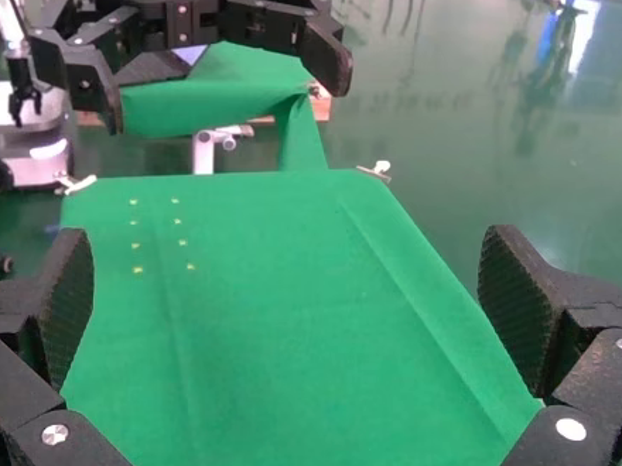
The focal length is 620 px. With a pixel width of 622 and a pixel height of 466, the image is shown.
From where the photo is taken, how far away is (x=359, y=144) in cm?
255.0

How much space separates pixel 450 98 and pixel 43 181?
1910 millimetres

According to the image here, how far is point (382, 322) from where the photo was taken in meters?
0.816

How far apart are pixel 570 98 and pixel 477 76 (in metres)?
0.452

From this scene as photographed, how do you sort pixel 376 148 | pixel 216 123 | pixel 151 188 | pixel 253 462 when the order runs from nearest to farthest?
pixel 253 462 → pixel 151 188 → pixel 216 123 → pixel 376 148

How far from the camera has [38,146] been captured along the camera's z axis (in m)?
1.898

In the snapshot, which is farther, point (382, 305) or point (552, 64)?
point (552, 64)

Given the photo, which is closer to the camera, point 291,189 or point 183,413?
point 183,413

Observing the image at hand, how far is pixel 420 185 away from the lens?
7.601ft

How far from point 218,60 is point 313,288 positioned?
3.131 ft

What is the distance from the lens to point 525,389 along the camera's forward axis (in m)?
0.744

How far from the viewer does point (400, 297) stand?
861 millimetres

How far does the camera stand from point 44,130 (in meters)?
1.915

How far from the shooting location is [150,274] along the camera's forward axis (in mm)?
846

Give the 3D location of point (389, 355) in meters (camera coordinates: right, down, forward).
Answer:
(0.093, 0.148, 0.769)

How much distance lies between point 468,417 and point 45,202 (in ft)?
5.322

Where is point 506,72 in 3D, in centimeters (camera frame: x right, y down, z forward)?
(100.5, -83.5, 327.7)

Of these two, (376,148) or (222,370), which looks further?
(376,148)

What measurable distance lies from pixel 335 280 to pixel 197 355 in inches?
9.38

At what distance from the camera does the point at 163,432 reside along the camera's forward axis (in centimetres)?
64.2

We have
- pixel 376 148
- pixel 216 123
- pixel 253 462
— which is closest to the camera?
pixel 253 462

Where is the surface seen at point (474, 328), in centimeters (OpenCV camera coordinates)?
(20.6, 12.2, 82.1)

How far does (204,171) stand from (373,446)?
1.116 metres
